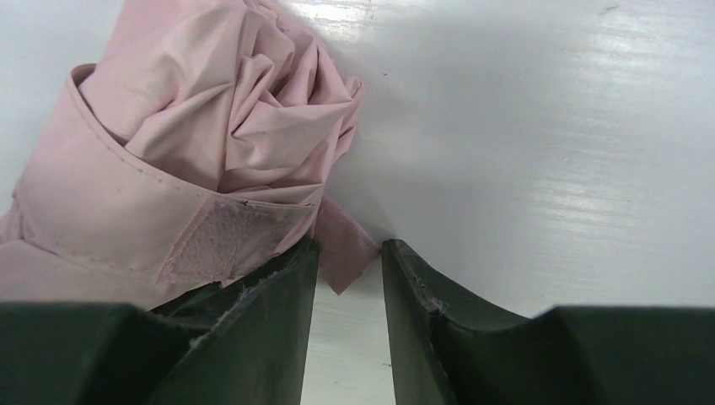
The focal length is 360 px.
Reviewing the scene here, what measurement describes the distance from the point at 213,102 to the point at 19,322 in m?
0.05

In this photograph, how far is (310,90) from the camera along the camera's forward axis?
0.309 ft

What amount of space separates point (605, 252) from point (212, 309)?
5.80 inches

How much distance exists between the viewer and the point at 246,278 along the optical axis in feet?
0.32

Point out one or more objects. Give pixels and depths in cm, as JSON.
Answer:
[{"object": "strap", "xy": [110, 203], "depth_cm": 7.7}, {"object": "bunched umbrella", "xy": [228, 110], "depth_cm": 7.8}, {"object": "table", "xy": [549, 152], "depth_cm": 13.2}]

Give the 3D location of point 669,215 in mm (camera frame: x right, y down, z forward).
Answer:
(120, 6, 137)

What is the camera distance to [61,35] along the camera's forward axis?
130 millimetres

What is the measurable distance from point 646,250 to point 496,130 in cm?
8.0

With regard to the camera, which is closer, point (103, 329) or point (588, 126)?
point (103, 329)

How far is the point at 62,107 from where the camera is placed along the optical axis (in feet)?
0.27

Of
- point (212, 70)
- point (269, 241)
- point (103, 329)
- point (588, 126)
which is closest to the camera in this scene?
point (103, 329)

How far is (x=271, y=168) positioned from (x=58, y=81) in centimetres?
11.0

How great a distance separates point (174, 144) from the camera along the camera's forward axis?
7.7 cm

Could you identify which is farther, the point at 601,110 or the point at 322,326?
the point at 322,326

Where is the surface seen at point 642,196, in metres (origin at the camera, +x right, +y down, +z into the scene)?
(0.108, -0.002, 0.135)

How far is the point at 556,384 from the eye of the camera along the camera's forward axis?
1.27 inches

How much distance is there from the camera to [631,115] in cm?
12.5

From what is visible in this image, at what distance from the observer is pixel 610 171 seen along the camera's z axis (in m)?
0.13
